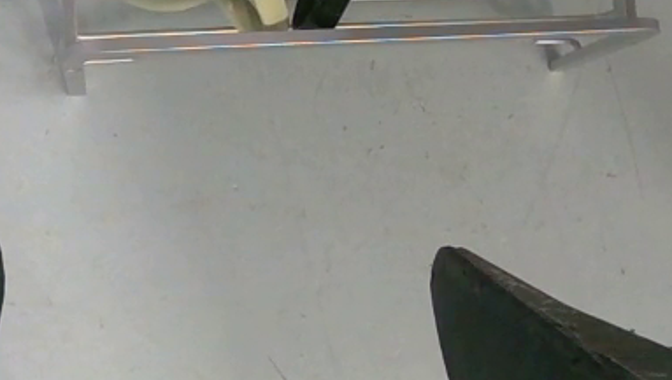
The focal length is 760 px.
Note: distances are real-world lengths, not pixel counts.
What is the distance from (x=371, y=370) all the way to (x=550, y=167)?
168 millimetres

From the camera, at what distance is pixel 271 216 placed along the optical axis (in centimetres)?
43.5

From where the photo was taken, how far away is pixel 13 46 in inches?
15.45

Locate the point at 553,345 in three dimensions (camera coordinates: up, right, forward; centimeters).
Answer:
(-2.0, 2.7, 10.0)

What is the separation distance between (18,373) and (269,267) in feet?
0.493

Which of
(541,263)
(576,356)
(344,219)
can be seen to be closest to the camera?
(576,356)

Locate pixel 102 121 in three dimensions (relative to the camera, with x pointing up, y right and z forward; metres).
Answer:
(0.038, -0.131, 0.407)

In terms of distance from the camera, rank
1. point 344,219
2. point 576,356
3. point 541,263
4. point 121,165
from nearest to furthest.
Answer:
1. point 576,356
2. point 121,165
3. point 344,219
4. point 541,263

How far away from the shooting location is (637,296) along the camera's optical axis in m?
0.507

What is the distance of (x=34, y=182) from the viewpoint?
15.51 inches

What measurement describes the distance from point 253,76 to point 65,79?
0.107 m

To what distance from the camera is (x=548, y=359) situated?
102 millimetres

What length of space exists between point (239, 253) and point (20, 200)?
126 millimetres

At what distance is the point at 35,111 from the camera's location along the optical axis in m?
0.395

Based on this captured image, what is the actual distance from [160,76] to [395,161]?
0.148m

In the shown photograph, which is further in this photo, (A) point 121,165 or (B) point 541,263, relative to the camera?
(B) point 541,263

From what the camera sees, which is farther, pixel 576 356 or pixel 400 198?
pixel 400 198

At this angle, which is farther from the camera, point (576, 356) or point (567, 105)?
point (567, 105)

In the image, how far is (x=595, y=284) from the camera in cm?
49.8

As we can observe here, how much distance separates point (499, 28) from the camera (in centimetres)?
40.8

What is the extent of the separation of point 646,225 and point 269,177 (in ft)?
0.806

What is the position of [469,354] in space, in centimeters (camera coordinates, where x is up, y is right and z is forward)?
(-2.7, 2.1, 13.1)

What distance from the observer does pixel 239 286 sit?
42.8 centimetres
